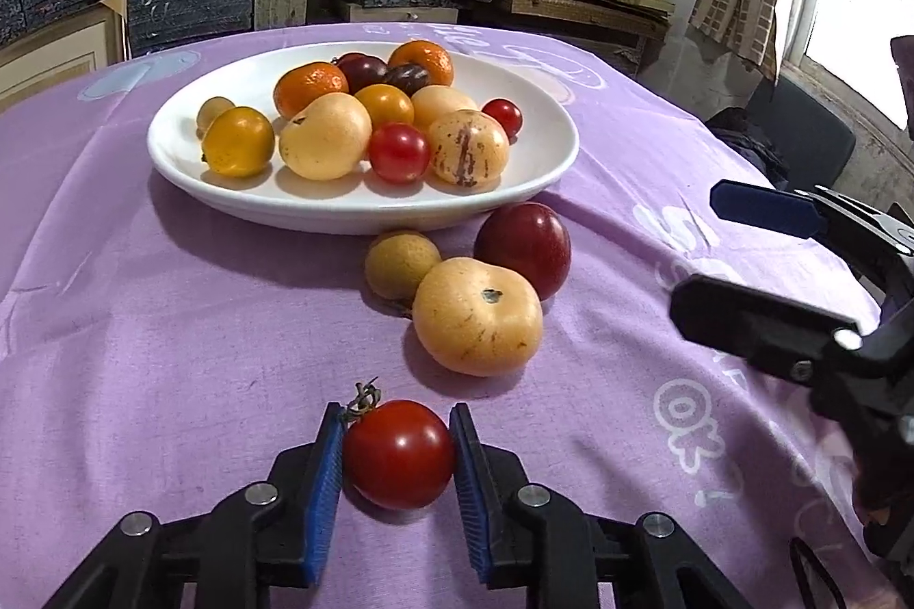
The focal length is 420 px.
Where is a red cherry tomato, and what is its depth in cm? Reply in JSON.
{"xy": [398, 454], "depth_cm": 10.0}
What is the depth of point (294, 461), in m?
0.094
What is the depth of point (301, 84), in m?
0.218
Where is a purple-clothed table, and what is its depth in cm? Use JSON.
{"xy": [54, 336], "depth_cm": 14.2}
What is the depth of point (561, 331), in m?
0.165
